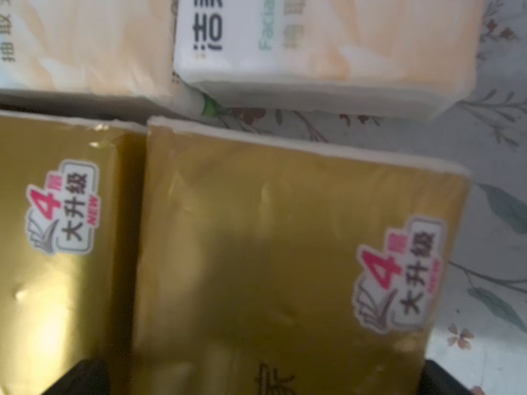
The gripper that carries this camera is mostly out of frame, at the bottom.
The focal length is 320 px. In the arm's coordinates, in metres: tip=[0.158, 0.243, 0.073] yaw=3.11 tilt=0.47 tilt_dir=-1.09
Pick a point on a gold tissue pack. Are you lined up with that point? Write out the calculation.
Gold tissue pack: pixel (236, 371)
Spot straight below the gripper: (257, 381)
Offset right in the image ≈ -0.002 m
Offset up in the image ≈ 0.010 m
Image right, in the arm's axes = (cos(yaw), sin(yaw)) = (cos(3.11), sin(3.11)) = (-1.000, 0.032)
Image up, in the arm's axes = (-sin(yaw), cos(yaw)) = (-0.032, -1.000)
Move = offset right × image right + offset up × image up = -0.002 × (-1.000, 0.032) + 0.010 × (-0.032, -1.000) = (0.002, -0.010) m
New position = tip + move = (0.158, 0.243) + (0.002, -0.010) = (0.160, 0.233) m
Distance to move = √(0.002² + (-0.010)²) = 0.010 m
Lined up (within 0.02 m)? 0.010 < 0.02, so yes
